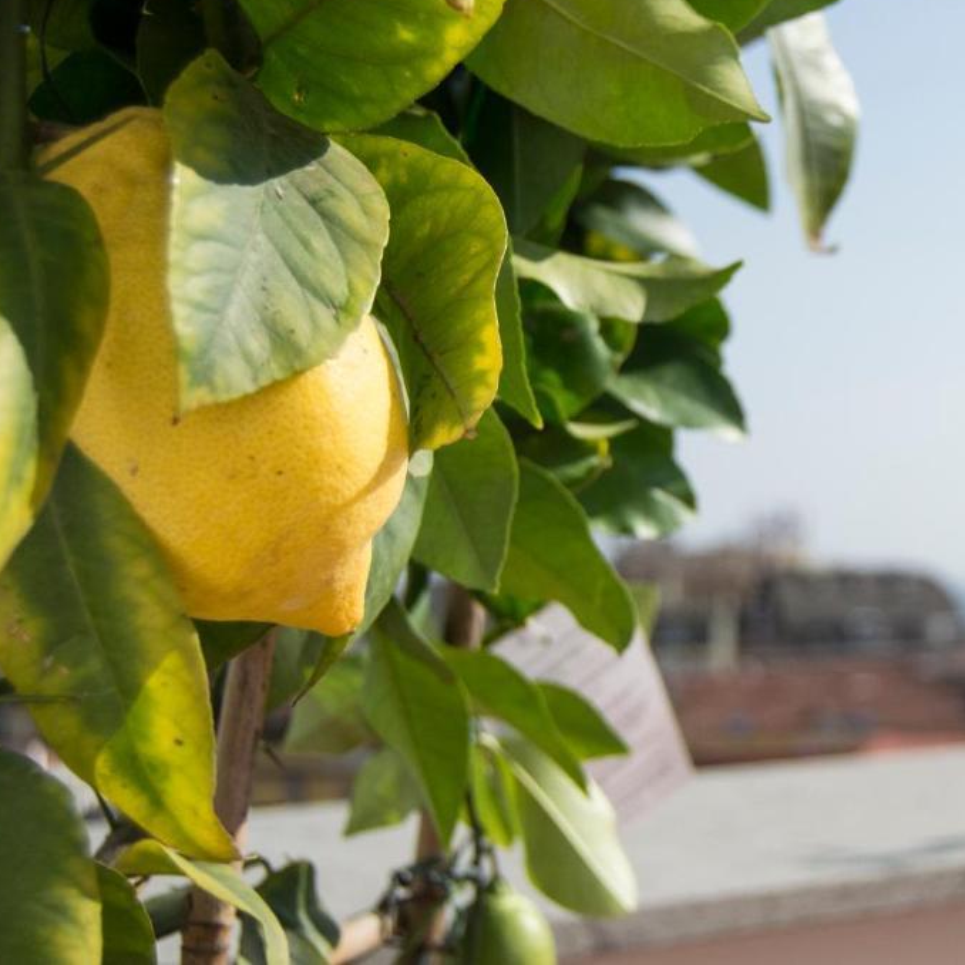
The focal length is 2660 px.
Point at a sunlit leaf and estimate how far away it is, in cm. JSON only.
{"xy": [111, 659], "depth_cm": 43.4}
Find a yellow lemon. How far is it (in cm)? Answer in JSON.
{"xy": [245, 456], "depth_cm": 44.0}
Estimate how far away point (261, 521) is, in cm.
44.3
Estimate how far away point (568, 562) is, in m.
0.62
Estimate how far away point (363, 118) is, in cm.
46.2
